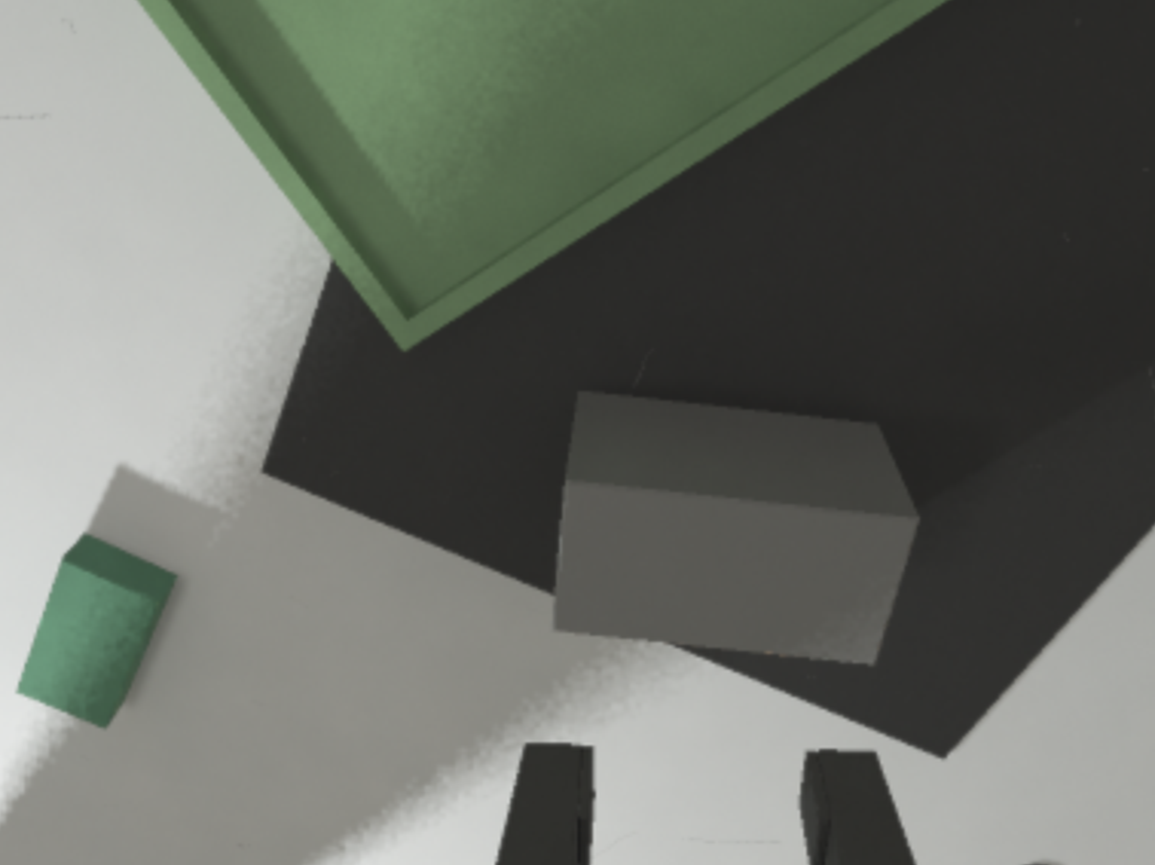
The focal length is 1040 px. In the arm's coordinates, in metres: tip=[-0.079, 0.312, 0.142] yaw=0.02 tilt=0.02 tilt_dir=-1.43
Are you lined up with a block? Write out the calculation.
Block: pixel (731, 530)
Where the gripper would land: (675, 375)
Gap right in the image ~ 0.015 m
Gap up in the image ~ -0.018 m
Image right, in the arm's axes = (cos(yaw), sin(yaw)) = (cos(0.02), sin(0.02)) = (1.000, 0.020)
Image up, in the arm's axes = (-sin(yaw), cos(yaw)) = (-0.020, 1.000)
Move = gap right * image right + gap up * image up = 0.015 * (1.000, 0.020) + (-0.018) * (-0.020, 1.000) = (0.015, -0.018) m
New position = tip + move = (-0.079, 0.312) + (0.015, -0.018) = (-0.064, 0.294) m
Distance to move = sqrt(0.015**2 + (-0.018)**2) = 0.023 m
Lined up (within 0.02 m)? 0.023 >= 0.02, so no
